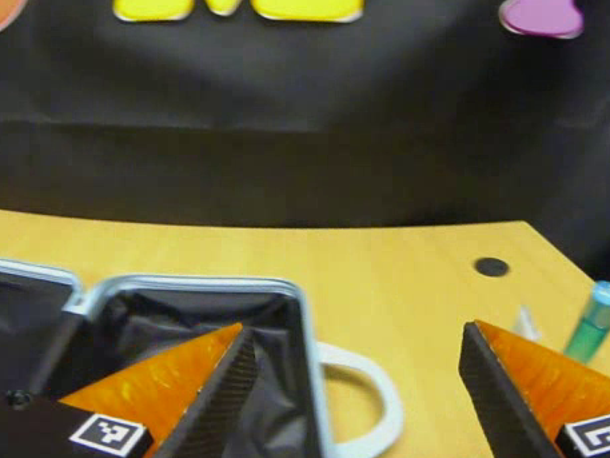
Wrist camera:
more distant: pixel 236,229 or pixel 250,271	pixel 236,229
pixel 502,437 observed depth	92 mm
straight-line distance pixel 263,206 to pixel 502,437	569 mm
est. distance pixel 214,142 to pixel 250,271	211 mm
depth at pixel 586,126	574 mm
estimated depth of pixel 263,206	641 mm
pixel 397,196 to pixel 586,126 dist	356 mm
